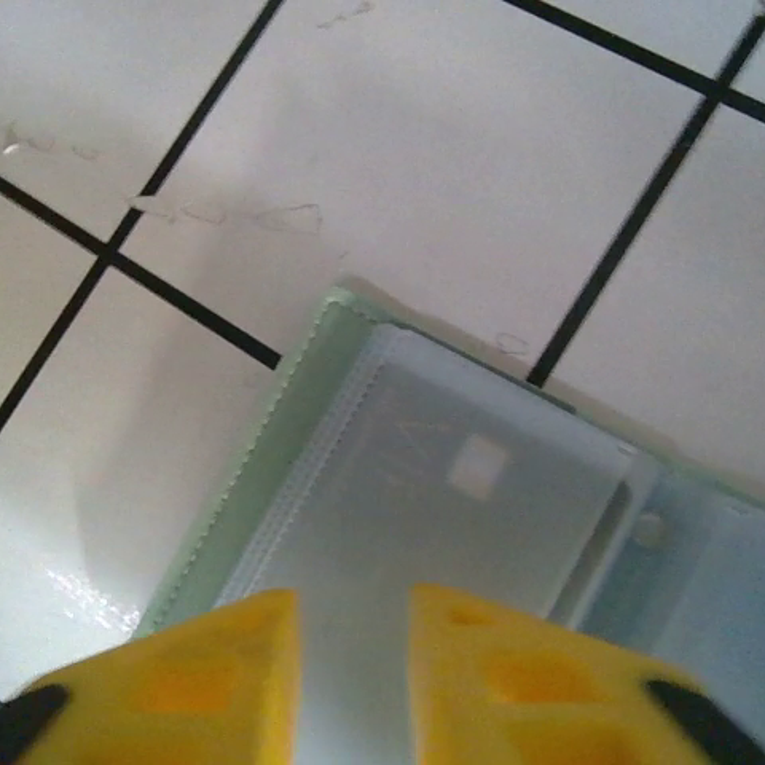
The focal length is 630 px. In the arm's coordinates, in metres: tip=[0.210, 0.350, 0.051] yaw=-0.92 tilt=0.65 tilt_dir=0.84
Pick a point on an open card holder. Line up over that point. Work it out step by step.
Open card holder: pixel (466, 480)
Where the gripper would land: (372, 593)
Gap right in the image: about 0.019 m
Gap up in the image: about 0.021 m
Image right, in the arm's axes = (cos(yaw), sin(yaw)) = (cos(-0.92), sin(-0.92)) = (0.606, -0.796)
Image up, in the arm's axes = (-sin(yaw), cos(yaw)) = (0.796, 0.606)
Move = gap right * image right + gap up * image up = 0.019 * (0.606, -0.796) + 0.021 * (0.796, 0.606) = (0.028, -0.002) m
New position = tip + move = (0.210, 0.350) + (0.028, -0.002) = (0.238, 0.348) m
Distance to move = sqrt(0.028^2 + (-0.002)^2) = 0.028 m
Already lined up (within 0.02 m)? 0.028 >= 0.02, so no
